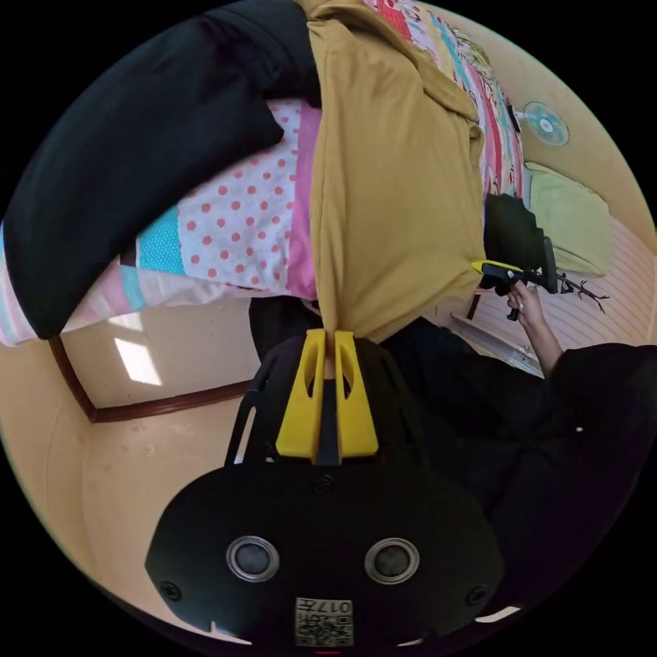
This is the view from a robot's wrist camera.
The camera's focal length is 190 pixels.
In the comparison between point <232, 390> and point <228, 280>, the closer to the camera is point <228, 280>.
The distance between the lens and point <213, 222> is 5.2 inches.
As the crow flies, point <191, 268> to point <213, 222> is 1.8 inches.
